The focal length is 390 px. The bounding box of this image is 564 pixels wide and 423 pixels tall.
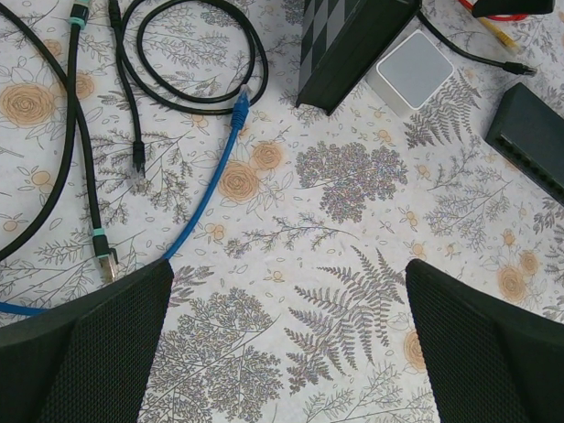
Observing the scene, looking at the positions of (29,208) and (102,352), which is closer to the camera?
(102,352)

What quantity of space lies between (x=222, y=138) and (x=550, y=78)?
51.5cm

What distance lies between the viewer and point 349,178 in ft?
1.325

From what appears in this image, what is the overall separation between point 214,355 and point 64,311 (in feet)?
0.786

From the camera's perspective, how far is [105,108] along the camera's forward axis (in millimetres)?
345

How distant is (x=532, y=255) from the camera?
0.454 metres

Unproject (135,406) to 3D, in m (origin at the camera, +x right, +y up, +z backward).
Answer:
(-0.043, -0.057, -0.115)

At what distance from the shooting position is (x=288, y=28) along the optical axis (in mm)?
436

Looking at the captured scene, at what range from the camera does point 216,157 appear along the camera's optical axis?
0.365 metres

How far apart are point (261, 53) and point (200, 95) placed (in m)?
0.083

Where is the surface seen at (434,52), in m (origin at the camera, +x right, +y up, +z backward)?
(0.185, 0.193, -0.470)

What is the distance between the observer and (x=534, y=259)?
1.489ft

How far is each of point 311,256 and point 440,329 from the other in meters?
0.254

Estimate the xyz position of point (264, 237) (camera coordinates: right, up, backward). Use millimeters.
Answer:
(-16, -24, -357)

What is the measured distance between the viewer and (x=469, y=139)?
0.476m

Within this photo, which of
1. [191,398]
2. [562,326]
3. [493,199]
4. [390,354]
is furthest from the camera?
[493,199]

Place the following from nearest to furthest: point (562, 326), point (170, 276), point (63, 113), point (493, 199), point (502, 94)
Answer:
point (562, 326) < point (170, 276) < point (63, 113) < point (493, 199) < point (502, 94)

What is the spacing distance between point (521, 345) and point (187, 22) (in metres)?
0.413

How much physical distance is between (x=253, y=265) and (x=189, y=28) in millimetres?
244

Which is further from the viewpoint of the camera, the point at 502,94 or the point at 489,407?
the point at 502,94

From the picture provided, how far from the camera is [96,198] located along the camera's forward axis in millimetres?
311

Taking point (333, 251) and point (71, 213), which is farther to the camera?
point (333, 251)

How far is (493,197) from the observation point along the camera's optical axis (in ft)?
1.514
